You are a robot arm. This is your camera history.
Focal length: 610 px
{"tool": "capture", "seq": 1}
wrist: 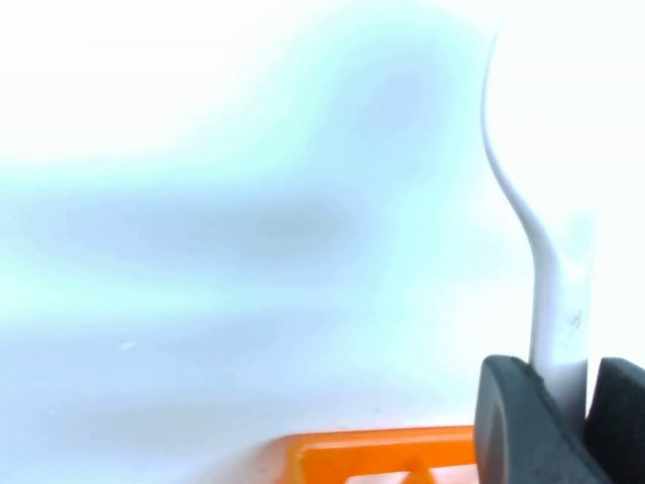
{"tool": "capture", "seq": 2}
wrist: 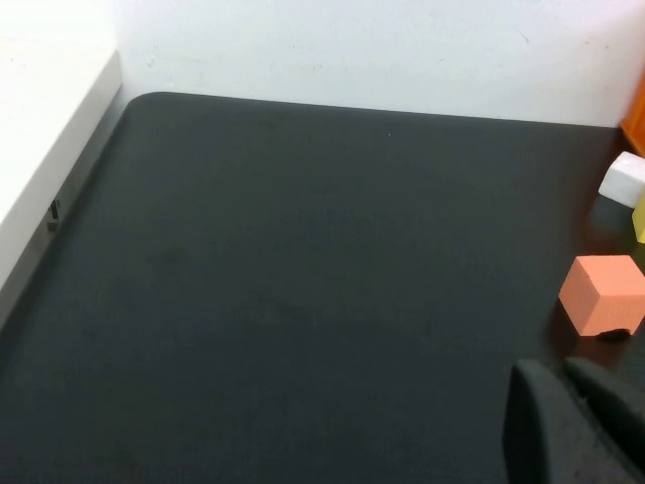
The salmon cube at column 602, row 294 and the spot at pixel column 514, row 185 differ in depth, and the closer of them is the salmon cube at column 602, row 294.
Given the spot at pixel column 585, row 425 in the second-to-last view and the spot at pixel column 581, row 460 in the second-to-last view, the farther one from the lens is the spot at pixel column 585, row 425 in the second-to-last view.
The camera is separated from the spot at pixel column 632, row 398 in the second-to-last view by 0.10 meters.
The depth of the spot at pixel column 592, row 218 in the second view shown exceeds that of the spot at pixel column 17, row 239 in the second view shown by 0.08 meters.
